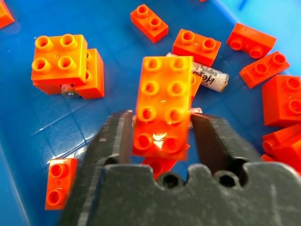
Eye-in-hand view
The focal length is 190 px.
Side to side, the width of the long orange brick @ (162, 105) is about 0.03 m.
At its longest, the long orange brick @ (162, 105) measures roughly 0.06 m.
